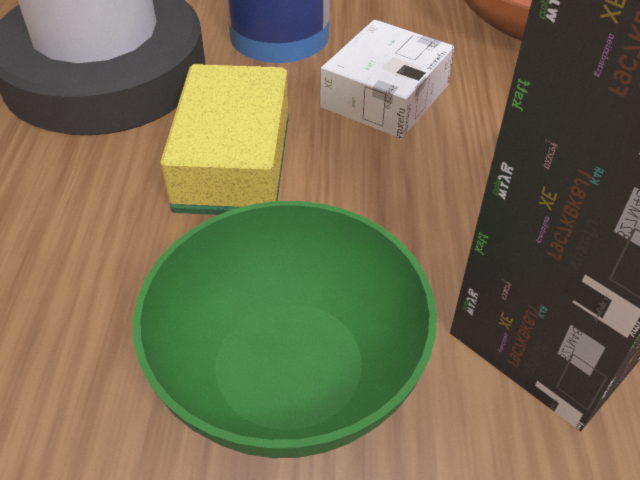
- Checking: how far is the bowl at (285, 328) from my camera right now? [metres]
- 0.319 meters
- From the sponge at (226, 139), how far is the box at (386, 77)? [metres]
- 0.108 meters
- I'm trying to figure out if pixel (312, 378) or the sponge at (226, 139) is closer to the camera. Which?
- pixel (312, 378)
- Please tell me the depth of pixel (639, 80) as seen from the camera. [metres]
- 0.188 meters
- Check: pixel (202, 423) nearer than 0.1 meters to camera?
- no
